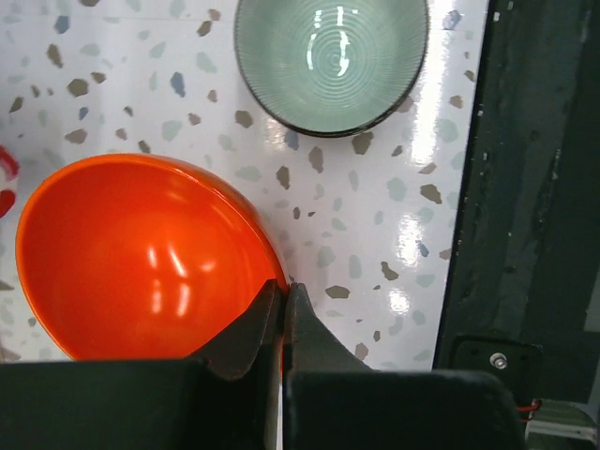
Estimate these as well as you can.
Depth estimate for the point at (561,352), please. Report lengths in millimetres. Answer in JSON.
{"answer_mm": 305}
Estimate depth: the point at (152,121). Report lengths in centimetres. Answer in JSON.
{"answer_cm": 30.5}
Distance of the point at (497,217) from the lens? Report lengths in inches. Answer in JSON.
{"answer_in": 11.4}
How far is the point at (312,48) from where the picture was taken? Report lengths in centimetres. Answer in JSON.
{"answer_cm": 23.1}
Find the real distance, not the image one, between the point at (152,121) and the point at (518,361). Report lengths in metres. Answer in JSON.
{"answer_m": 0.371}
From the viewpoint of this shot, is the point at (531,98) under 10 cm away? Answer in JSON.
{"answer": false}
